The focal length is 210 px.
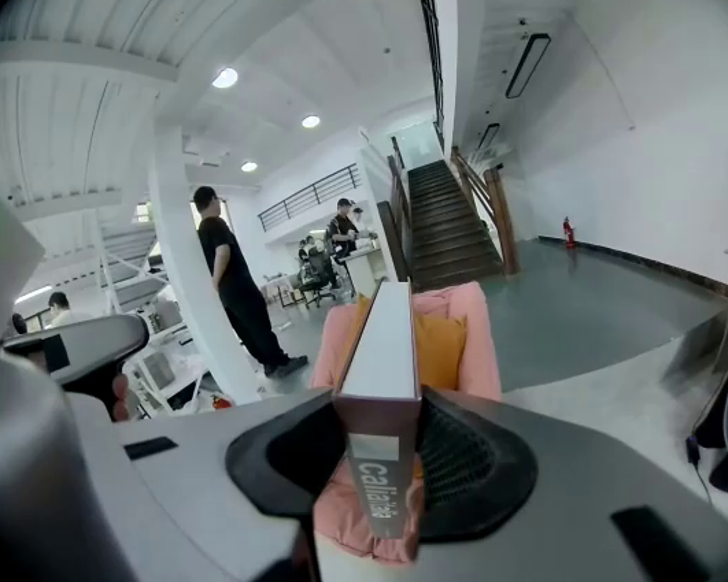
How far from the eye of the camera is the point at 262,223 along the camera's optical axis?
23.024 feet

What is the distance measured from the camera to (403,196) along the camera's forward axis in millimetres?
3923

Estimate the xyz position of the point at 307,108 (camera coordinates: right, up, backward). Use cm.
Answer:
(-159.5, 482.9, -436.7)

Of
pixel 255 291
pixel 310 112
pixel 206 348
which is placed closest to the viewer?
pixel 206 348

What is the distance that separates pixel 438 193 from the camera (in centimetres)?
398.1

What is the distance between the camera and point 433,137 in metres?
4.962

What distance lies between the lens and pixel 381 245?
2574 millimetres

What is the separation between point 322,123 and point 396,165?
117.14 inches

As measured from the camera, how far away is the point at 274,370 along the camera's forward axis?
1709mm

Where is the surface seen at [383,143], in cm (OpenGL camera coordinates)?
(51.1, 446.1, -539.4)

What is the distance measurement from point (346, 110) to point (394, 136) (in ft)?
5.262

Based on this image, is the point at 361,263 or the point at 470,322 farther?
the point at 361,263

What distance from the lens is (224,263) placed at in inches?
52.58

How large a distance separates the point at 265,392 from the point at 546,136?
14.960 feet

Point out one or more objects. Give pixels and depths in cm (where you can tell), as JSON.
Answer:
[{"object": "armchair", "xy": [475, 336], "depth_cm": 52.6}, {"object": "book", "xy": [384, 388]}, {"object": "standing person", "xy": [232, 297], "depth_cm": 143.5}]

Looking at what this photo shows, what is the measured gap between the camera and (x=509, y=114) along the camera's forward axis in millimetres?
2444

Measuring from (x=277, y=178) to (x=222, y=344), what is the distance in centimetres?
692.2

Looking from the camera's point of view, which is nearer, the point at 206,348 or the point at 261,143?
the point at 206,348
